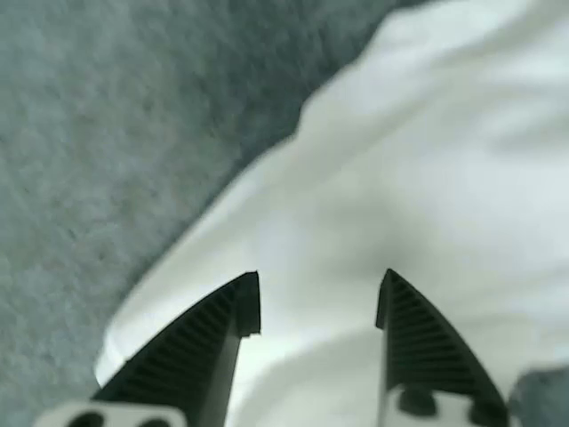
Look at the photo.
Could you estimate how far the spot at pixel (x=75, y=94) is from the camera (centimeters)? 19.7
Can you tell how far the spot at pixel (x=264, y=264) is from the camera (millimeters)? 198
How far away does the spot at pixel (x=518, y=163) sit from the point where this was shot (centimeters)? 17.7
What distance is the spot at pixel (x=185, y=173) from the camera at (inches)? 7.7
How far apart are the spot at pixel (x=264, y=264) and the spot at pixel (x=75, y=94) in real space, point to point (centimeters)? 12.4
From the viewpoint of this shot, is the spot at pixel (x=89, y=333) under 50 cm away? Yes
